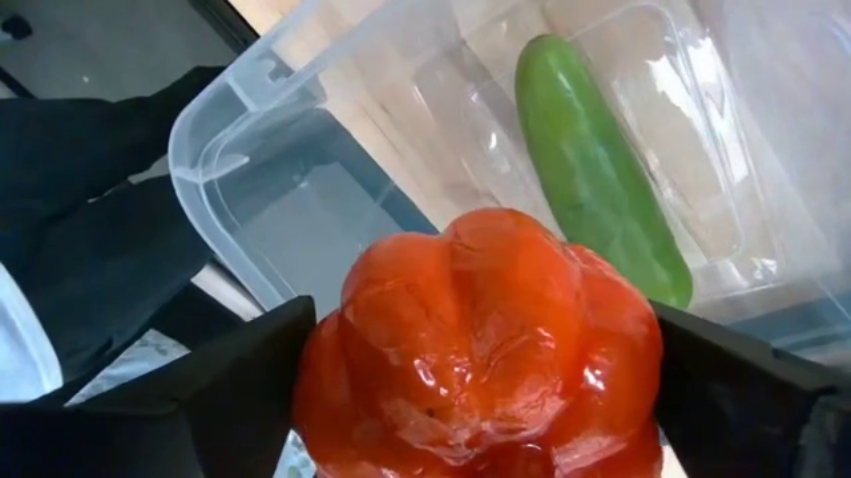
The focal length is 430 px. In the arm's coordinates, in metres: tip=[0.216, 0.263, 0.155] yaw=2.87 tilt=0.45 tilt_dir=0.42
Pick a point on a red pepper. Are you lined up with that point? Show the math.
Red pepper: pixel (480, 319)
Where the gripper would land: (476, 313)
Error right in the image ~ 0.006 m
Error up in the image ~ 0.027 m
Image right, in the arm's axes = (cos(yaw), sin(yaw)) = (cos(2.87), sin(2.87)) = (-0.963, 0.268)
Image up, in the arm's axes = (-sin(yaw), cos(yaw)) = (-0.268, -0.963)
Move = error right * image right + error up * image up = 0.006 * (-0.963, 0.268) + 0.027 * (-0.268, -0.963) = (-0.013, -0.024) m
Goal = tip + move = (0.216, 0.263) + (-0.013, -0.024) = (0.203, 0.239) m
Distance to move = sqrt((-0.013)**2 + (-0.024)**2) = 0.027 m
Lined up (within 0.02 m)? 0.027 >= 0.02, so no
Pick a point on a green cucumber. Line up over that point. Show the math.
Green cucumber: pixel (600, 173)
Where the gripper would land: (476, 313)
Error right in the image ~ 0.027 m
Error up in the image ~ -0.024 m (measured parallel to the ground, though from here the point appears above the landing spot)
Image right, in the arm's axes = (cos(yaw), sin(yaw)) = (cos(2.87), sin(2.87)) = (-0.963, 0.268)
Image up, in the arm's axes = (-sin(yaw), cos(yaw)) = (-0.268, -0.963)
Move = error right * image right + error up * image up = 0.027 * (-0.963, 0.268) + (-0.024) * (-0.268, -0.963) = (-0.020, 0.030) m
Goal = tip + move = (0.216, 0.263) + (-0.020, 0.030) = (0.196, 0.293) m
Distance to move = sqrt((-0.020)**2 + 0.030**2) = 0.036 m
Lined up before moving (within 0.02 m)? 0.036 >= 0.02, so no
